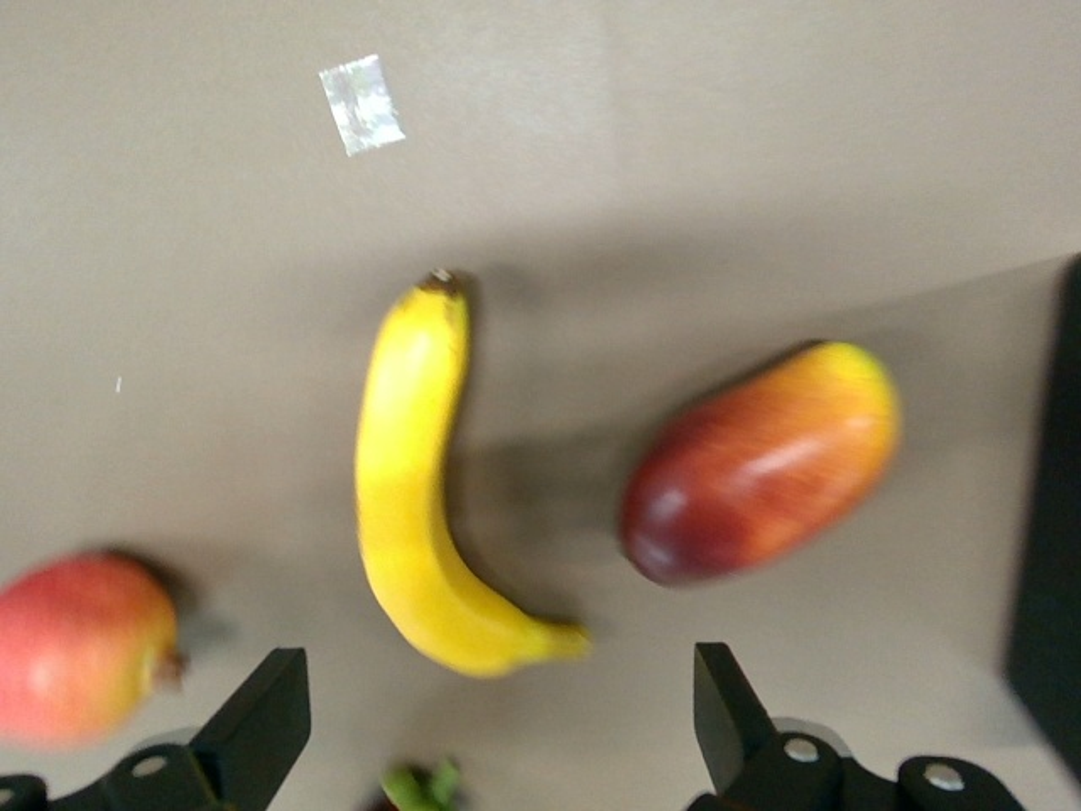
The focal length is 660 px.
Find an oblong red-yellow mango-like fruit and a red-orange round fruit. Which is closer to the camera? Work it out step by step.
Oblong red-yellow mango-like fruit: at (759, 462), depth ≈ 23.8 cm
Red-orange round fruit: at (76, 647), depth ≈ 26.9 cm
Comparison: 23.8 < 26.9
Answer: oblong red-yellow mango-like fruit
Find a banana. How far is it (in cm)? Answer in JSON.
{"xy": [414, 489], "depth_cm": 26.2}
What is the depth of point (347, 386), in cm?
28.6
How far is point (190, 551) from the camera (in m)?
0.319
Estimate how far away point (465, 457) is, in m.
0.296
